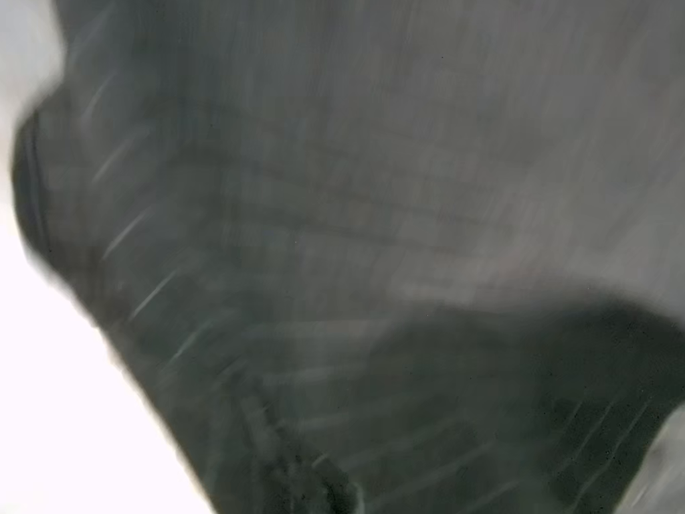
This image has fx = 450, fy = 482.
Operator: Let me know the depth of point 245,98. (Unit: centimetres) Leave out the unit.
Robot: 15.1
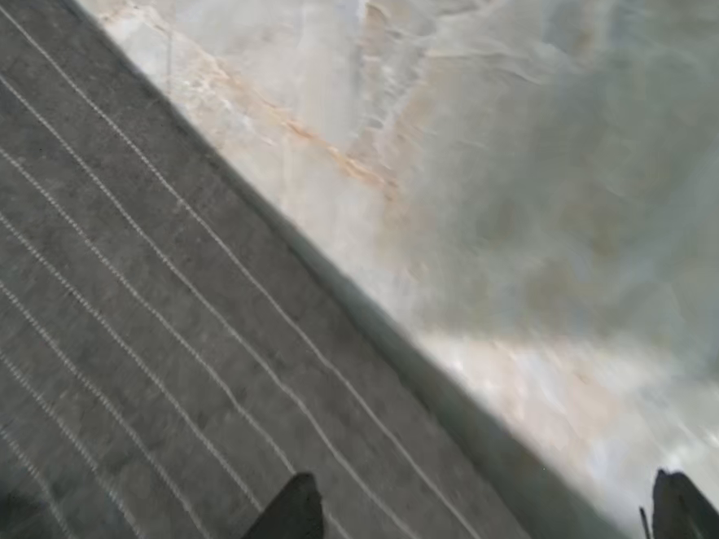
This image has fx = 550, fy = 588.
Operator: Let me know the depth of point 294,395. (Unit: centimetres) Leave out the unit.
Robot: 13.9
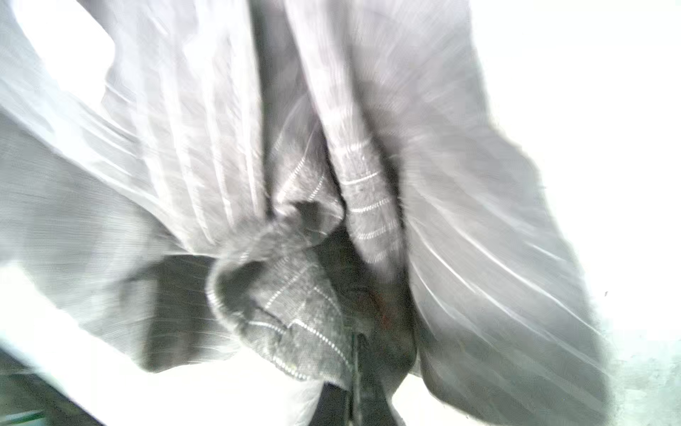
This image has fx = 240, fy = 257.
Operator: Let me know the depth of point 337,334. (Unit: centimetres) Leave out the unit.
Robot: 10.1
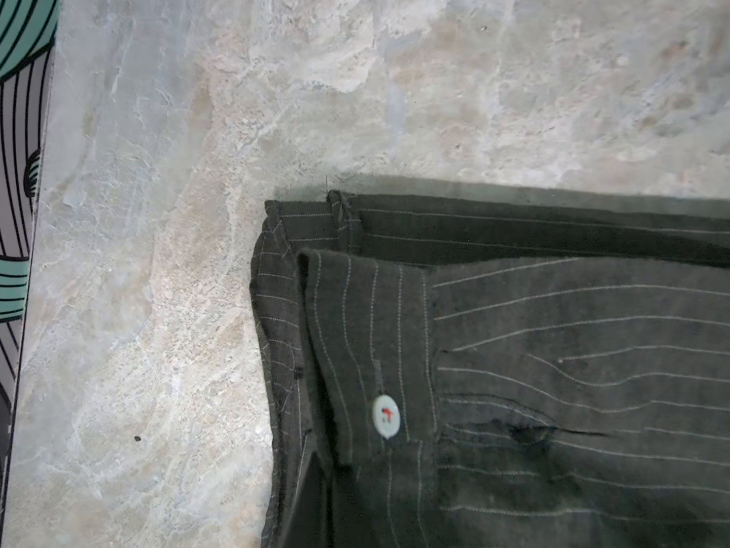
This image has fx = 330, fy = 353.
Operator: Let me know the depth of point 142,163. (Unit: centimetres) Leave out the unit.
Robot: 19.1
